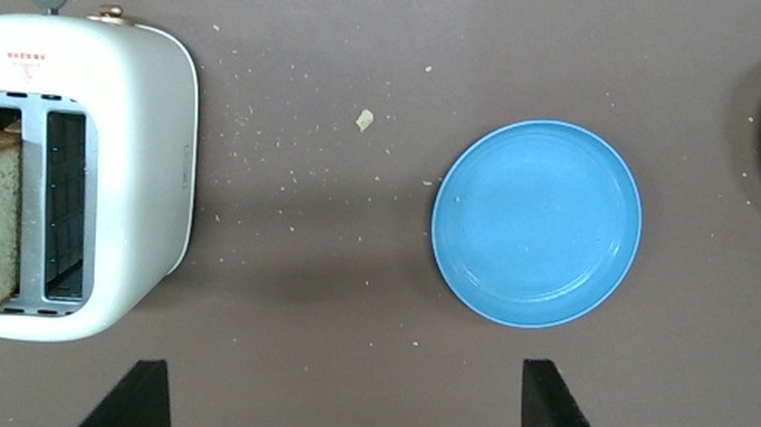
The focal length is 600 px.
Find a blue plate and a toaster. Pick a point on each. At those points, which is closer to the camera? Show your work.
Blue plate: pixel (537, 217), depth ≈ 57.4 cm
Toaster: pixel (99, 88), depth ≈ 38.8 cm
Compare the depths: 38.8 < 57.4
Answer: toaster
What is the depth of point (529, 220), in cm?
57.4
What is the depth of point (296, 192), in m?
0.565
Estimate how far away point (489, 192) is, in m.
0.568
